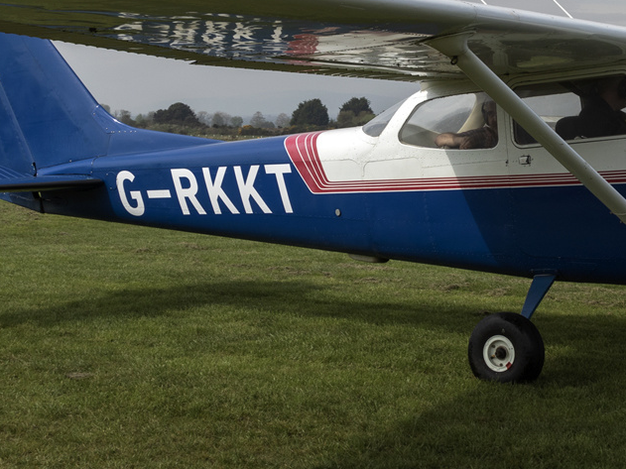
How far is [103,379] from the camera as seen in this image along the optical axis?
22.0ft

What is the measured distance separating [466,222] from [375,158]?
97cm

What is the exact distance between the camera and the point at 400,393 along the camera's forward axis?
620 centimetres

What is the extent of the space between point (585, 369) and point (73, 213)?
18.3 feet

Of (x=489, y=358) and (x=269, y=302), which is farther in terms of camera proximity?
(x=269, y=302)

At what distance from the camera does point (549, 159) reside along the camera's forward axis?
21.3 ft

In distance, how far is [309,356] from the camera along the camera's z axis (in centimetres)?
728

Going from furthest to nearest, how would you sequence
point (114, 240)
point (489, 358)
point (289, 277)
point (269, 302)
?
point (114, 240) > point (289, 277) > point (269, 302) > point (489, 358)

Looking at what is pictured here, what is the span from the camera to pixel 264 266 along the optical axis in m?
12.5

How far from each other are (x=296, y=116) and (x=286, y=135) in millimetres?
22905

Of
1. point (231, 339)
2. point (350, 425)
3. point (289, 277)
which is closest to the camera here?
point (350, 425)

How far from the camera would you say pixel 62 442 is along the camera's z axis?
211 inches

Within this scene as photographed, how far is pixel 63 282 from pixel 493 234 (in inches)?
237

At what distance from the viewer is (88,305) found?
9529 millimetres

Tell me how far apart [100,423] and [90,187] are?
4.15 meters

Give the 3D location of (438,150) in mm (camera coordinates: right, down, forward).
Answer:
(993, -663, 7079)

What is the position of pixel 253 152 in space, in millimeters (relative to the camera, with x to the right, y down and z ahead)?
(-524, -750, 8319)

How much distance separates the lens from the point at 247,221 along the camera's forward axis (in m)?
8.31

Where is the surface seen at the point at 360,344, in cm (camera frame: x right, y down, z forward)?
(41, 91, 768)

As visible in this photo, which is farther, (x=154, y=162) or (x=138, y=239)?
(x=138, y=239)

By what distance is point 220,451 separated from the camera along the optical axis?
5146mm

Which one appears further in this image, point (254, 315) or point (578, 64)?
point (254, 315)

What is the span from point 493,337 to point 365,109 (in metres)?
2.43
